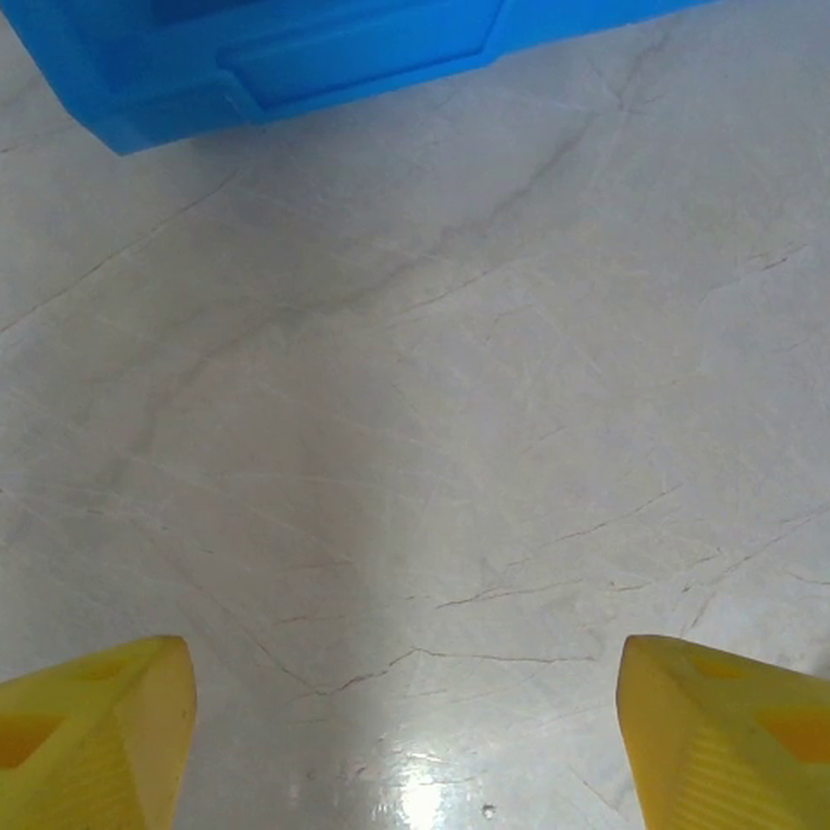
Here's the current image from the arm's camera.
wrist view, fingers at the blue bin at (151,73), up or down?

Camera frame says up.

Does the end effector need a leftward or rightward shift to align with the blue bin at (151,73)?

For the blue bin at (151,73), it's left.

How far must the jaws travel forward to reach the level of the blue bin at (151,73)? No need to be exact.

Still 5 inches.

